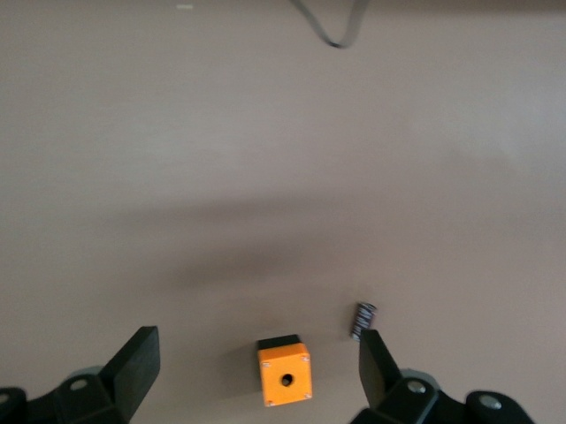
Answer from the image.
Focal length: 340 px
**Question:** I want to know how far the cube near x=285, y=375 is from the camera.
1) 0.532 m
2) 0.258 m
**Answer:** 1

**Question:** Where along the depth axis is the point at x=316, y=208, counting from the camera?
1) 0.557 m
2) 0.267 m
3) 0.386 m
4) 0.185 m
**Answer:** 1

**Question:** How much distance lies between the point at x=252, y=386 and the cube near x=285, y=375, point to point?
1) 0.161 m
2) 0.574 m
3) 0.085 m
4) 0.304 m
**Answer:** 3

